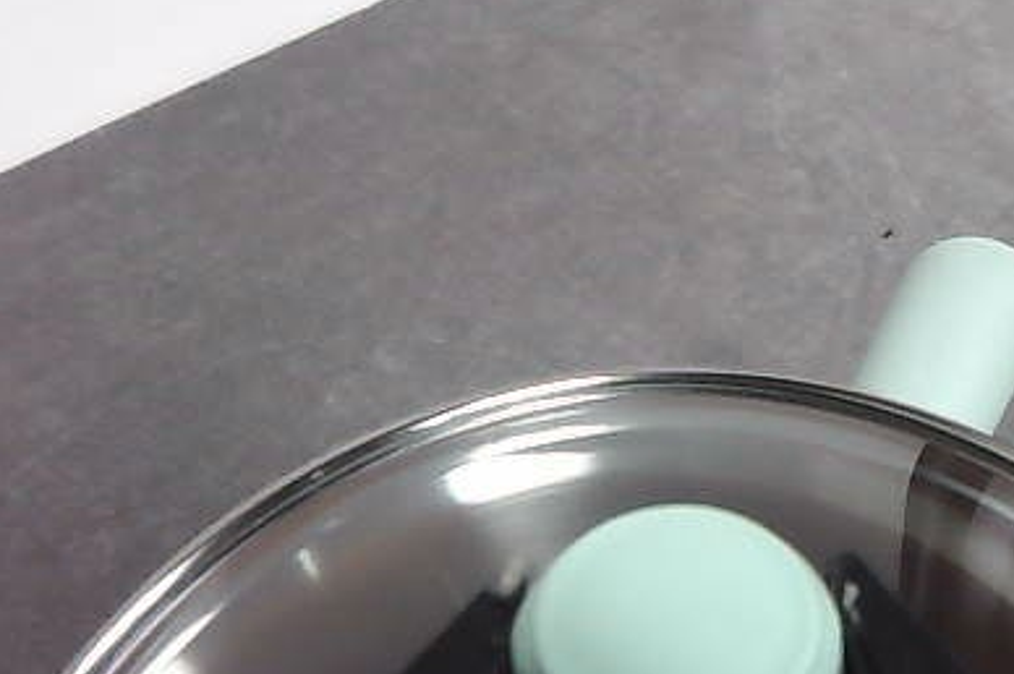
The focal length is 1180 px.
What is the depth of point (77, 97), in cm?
48.3
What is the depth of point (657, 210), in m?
0.461
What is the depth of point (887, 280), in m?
0.431
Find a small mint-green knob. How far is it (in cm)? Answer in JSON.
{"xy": [678, 651], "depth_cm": 9.2}
